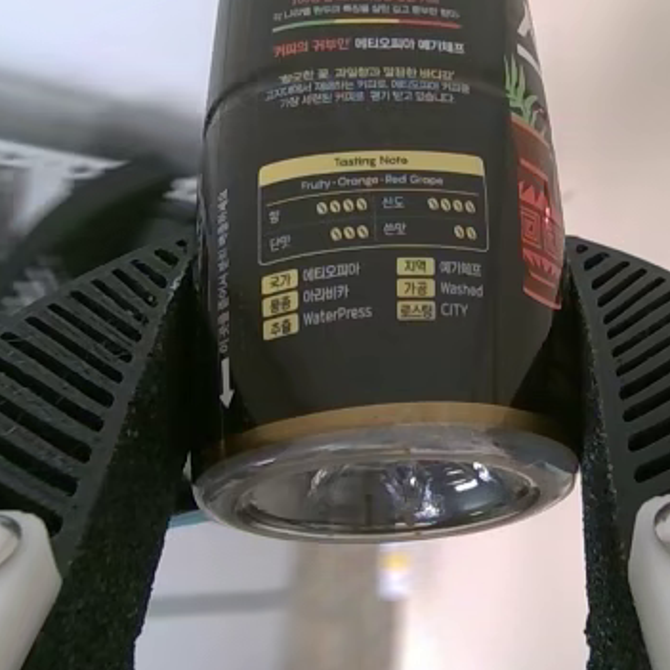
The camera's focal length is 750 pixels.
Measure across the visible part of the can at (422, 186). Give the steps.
True size ≈ 5.3 cm
Edges: (201, 181), (558, 190)
Size in the image = √((558 − 201)² + (190 − 181)²) = 357 px
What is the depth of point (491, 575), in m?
0.495
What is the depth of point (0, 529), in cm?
6.3
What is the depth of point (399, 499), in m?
0.114
